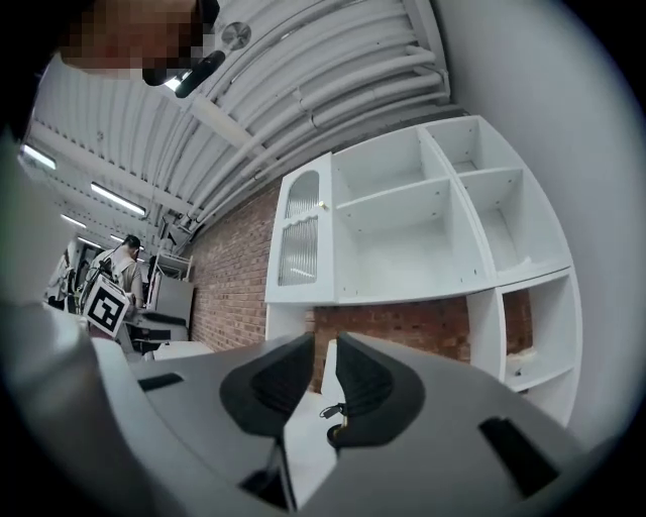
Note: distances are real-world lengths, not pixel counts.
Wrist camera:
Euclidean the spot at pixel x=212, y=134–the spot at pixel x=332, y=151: 139 centimeters.
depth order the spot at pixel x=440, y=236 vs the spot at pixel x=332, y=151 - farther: The spot at pixel x=332, y=151.
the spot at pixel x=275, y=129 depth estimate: 98 centimeters.
